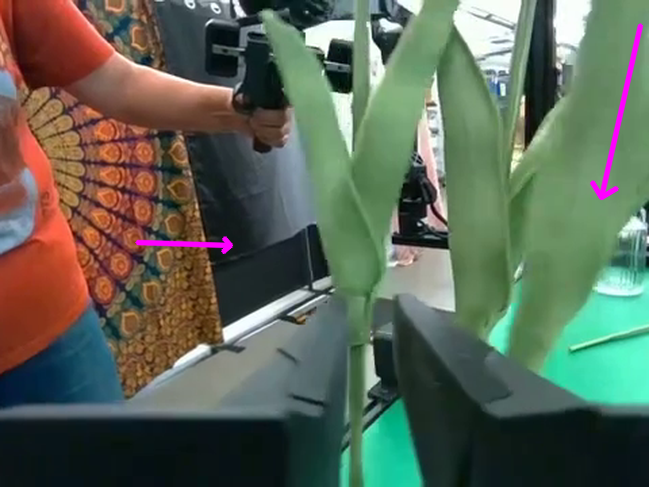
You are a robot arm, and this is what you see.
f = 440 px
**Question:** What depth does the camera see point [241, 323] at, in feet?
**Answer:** It's roughly 8.5 ft from the lens.

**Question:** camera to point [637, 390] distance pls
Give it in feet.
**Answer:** Point [637, 390] sits about 1.2 ft away.

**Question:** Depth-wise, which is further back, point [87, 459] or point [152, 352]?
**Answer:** Point [152, 352], I'd say.

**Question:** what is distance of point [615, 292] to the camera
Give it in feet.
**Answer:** Looks like 1.8 ft.

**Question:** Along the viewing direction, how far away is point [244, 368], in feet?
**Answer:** About 6.8 ft.

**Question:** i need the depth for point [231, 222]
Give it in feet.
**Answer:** Close to 8.2 ft.

